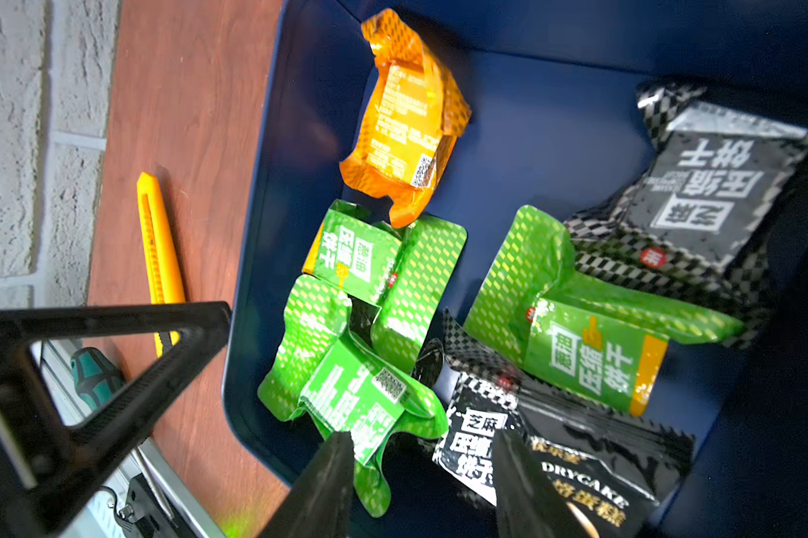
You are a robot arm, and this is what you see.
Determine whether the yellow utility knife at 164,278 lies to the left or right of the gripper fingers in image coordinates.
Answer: Left.
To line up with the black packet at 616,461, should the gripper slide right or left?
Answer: Right.
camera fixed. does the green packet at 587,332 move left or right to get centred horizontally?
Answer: Left.
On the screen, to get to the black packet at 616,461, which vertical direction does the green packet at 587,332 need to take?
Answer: Down.
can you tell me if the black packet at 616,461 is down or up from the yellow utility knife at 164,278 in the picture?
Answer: Down.
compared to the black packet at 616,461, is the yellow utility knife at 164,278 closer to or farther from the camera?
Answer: Farther.
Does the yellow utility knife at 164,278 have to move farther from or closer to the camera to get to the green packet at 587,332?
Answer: Closer.
